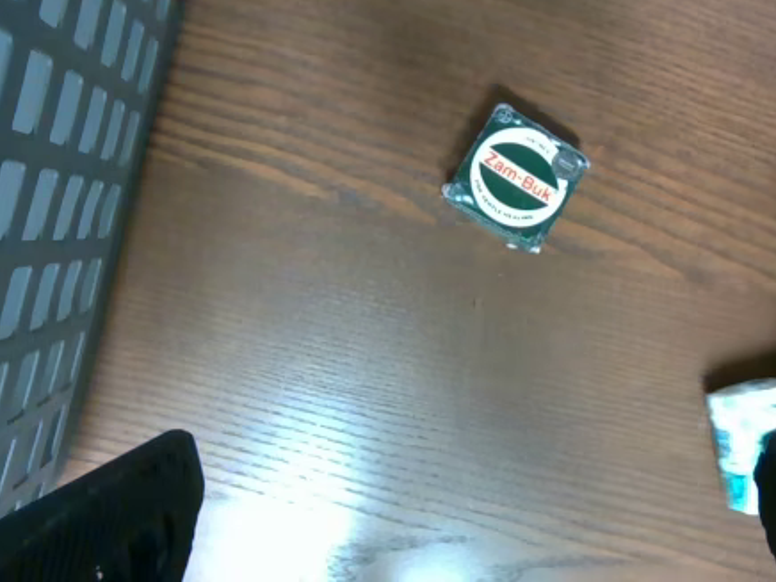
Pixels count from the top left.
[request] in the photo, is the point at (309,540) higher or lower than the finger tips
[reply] lower
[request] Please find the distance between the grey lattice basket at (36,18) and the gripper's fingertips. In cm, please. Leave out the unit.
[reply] 19.1
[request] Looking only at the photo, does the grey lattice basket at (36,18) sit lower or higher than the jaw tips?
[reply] higher
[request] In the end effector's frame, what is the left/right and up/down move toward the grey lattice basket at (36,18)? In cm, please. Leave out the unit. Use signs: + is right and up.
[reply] -13.4, 6.2
